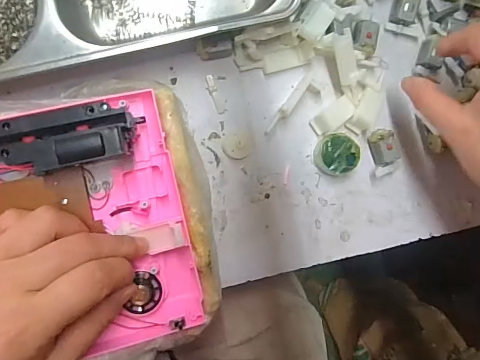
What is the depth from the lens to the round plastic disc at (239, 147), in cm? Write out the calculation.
Edge pixels: (221, 145), (253, 145)
Actual size across the view ≈ 2.5 cm
Apparent size = 253 − 221 = 32 px
Focal length ≈ 390 px
Depth = focal length × actual size / apparent size = 390 × 2.5 / 32 = 30.5 cm
